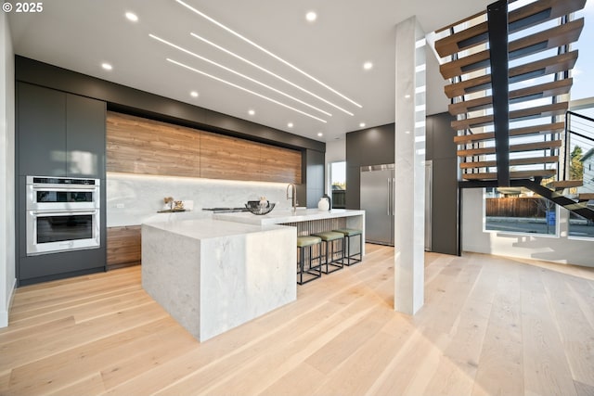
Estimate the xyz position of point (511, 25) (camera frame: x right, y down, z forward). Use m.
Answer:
(2.16, -1.74, 2.48)

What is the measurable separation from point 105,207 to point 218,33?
2.90 meters

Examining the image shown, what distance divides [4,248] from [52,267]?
4.38 feet

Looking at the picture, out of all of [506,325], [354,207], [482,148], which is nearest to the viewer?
[506,325]

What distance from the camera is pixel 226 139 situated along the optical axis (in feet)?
17.5

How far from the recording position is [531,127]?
3.17 metres

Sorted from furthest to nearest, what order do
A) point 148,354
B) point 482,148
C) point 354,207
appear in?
point 354,207 > point 482,148 > point 148,354

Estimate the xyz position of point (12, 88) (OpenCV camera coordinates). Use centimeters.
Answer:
(-320, -123, 278)

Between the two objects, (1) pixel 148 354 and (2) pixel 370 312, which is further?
(2) pixel 370 312

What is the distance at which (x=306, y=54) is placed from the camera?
9.86 ft

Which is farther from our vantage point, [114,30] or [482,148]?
[482,148]

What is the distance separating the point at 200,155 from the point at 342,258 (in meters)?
3.33

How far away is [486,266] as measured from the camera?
13.1 ft

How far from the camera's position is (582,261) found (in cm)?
399

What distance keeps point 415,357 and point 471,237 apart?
4.33 meters

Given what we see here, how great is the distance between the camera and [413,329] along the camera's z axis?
2.09 metres

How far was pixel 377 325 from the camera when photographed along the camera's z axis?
2.16m

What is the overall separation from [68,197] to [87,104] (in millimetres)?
1325

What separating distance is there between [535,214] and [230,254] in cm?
545

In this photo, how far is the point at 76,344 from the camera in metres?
1.87

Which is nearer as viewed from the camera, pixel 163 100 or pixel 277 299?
pixel 277 299

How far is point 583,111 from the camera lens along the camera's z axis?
4.11m

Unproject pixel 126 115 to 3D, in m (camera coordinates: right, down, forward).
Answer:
(-2.77, -1.35, 4.02)
